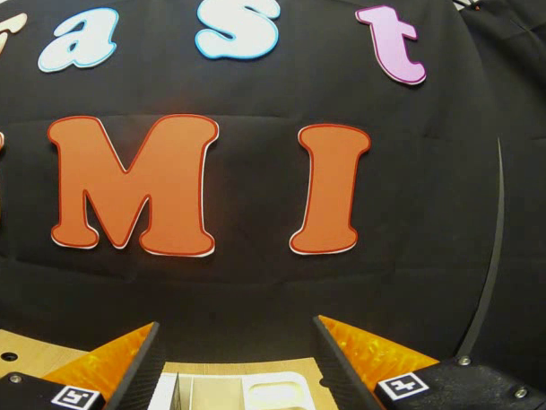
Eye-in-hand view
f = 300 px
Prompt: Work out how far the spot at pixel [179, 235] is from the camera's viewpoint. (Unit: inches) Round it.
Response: approx. 20 inches

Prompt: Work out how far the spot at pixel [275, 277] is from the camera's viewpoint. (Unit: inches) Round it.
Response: approx. 23 inches

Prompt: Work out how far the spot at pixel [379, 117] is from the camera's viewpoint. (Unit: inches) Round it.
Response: approx. 23 inches

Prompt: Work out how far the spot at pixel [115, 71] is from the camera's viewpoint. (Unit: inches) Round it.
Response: approx. 18 inches

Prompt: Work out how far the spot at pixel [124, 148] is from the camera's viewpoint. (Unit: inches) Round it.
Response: approx. 19 inches

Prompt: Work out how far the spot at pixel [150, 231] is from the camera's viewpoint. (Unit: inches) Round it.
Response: approx. 20 inches

